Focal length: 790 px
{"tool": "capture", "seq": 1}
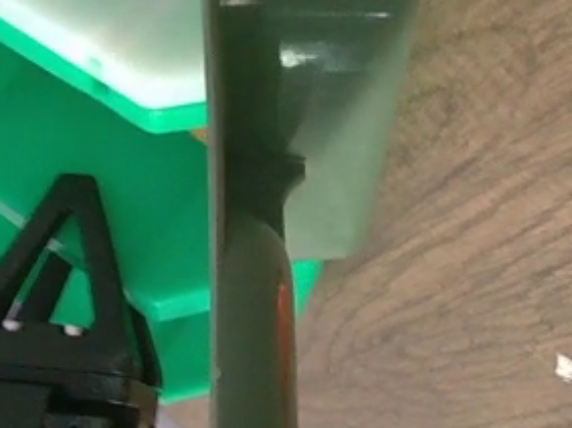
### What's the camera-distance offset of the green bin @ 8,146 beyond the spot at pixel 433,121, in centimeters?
Roughly 5.6 cm.

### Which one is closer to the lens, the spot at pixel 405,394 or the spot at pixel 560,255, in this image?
The spot at pixel 560,255 is the nearer one.

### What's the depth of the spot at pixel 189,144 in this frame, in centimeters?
Depth: 32.7 cm.

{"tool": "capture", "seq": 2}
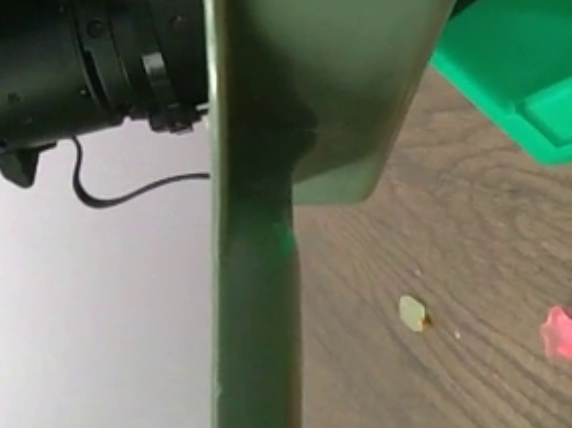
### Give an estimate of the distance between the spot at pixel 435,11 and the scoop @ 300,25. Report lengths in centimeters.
Roughly 1.5 cm in a straight line.

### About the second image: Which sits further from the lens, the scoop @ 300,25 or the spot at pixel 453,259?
I think the spot at pixel 453,259.

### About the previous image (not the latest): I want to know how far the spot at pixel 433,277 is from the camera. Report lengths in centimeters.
That's 32.3 cm.

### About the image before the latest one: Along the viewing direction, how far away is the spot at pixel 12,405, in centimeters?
The depth is 23.7 cm.

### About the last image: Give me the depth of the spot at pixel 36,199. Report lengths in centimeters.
Approximately 77.1 cm.

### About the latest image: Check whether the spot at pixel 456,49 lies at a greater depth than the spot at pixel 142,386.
No.

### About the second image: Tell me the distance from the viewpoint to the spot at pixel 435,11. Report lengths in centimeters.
Roughly 8.6 cm from the viewpoint.

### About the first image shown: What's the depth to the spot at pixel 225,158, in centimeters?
That's 10.0 cm.

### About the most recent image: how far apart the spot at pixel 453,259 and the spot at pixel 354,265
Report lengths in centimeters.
I'd say 15.8 cm.

